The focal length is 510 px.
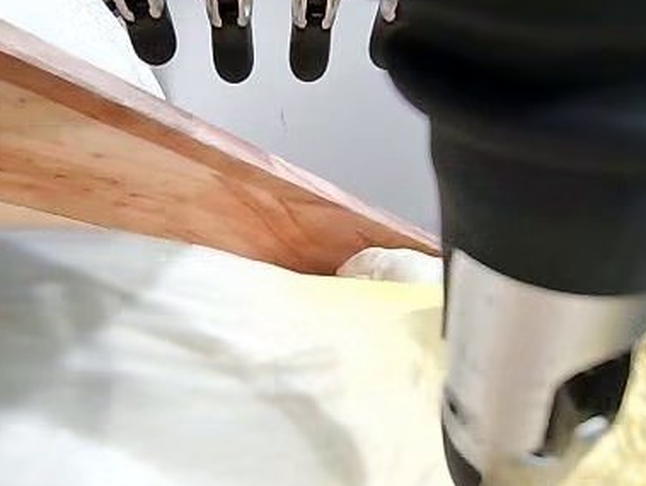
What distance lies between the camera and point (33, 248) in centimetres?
12.2

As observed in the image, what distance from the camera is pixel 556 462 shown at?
0.332ft

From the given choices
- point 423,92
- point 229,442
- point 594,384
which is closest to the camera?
point 423,92

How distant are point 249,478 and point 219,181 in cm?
10.9

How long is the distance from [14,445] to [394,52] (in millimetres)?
94

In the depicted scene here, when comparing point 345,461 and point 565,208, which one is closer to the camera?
point 565,208

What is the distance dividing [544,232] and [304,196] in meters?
0.163

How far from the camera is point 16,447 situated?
9.4 centimetres

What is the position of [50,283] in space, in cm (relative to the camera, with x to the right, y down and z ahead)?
(-6.4, 1.0, 11.9)

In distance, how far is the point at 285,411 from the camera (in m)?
0.139

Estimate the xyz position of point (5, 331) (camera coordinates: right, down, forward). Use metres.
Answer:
(-0.067, 0.018, 0.106)

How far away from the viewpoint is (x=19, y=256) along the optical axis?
119mm

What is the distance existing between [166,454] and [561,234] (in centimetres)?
9.2

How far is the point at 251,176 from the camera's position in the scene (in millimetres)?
202

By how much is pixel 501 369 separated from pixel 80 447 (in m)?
0.080

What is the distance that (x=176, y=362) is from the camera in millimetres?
126

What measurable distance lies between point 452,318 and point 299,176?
0.467ft

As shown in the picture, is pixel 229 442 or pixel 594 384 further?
pixel 229 442

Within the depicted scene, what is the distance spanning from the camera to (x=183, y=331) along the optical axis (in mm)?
131

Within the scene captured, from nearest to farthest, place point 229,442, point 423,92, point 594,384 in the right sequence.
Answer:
point 423,92 < point 594,384 < point 229,442

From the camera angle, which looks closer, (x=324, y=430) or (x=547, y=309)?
(x=547, y=309)

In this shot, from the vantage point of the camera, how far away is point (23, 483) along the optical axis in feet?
0.302

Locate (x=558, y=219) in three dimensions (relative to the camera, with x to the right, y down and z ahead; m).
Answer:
(0.029, -0.003, 0.067)
